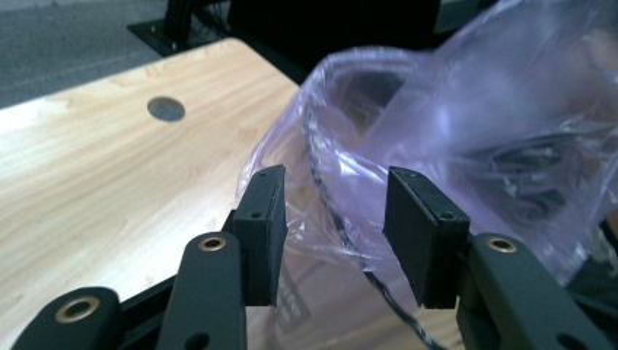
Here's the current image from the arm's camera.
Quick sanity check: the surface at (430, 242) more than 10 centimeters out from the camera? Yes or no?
No
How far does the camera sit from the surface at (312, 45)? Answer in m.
It's about 1.351 meters away.
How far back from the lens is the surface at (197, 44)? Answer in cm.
The camera is 158.6 centimeters from the surface at (197, 44).
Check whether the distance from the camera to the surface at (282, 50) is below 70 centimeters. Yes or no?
No
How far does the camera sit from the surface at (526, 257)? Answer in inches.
That's 2.6 inches.
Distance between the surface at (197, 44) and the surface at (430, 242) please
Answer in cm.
Straight line: 175.7 centimeters.
